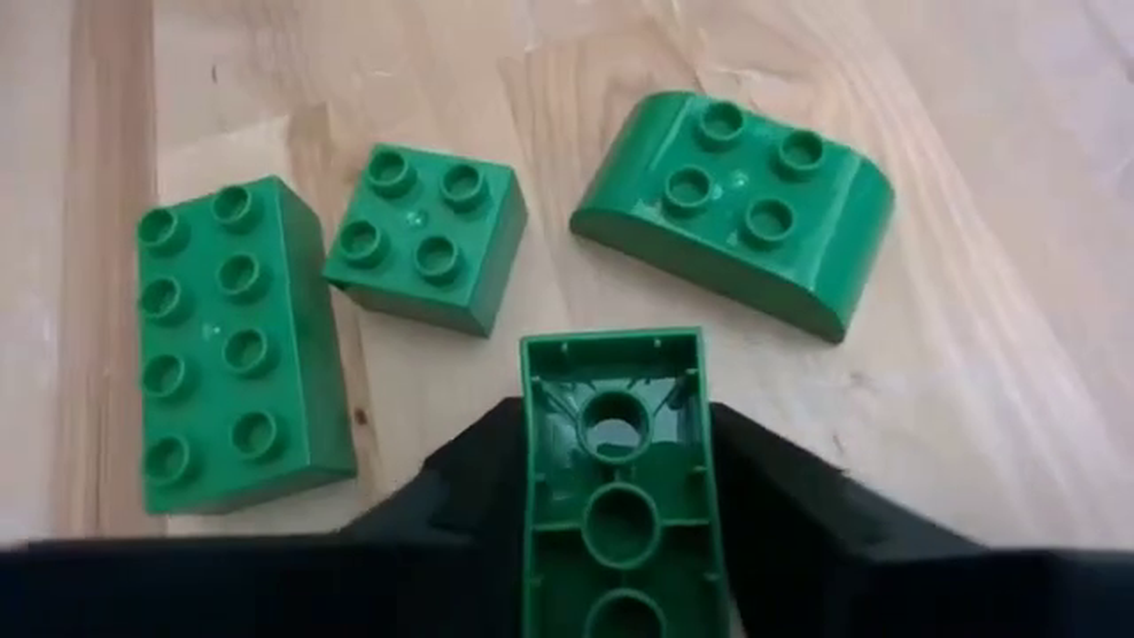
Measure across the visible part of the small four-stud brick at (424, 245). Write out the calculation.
Physical size: about 3.1 cm
Endpoints: (405, 316), (449, 155)
Size in the image = sqrt((449 - 405)^2 + (316 - 155)^2) = 167 px
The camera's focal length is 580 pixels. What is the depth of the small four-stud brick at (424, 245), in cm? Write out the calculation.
Distance from the camera = focal length * physical size / size in the image = 580 * 3.1 / 167 = 10.8 cm
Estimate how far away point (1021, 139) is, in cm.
11.9
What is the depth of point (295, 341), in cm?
9.9
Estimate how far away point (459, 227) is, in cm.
10.4
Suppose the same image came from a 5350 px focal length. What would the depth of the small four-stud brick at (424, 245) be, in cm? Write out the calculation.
Distance from the camera = focal length * physical size / size in the image = 5350 * 3.1 / 167 = 99.3 cm
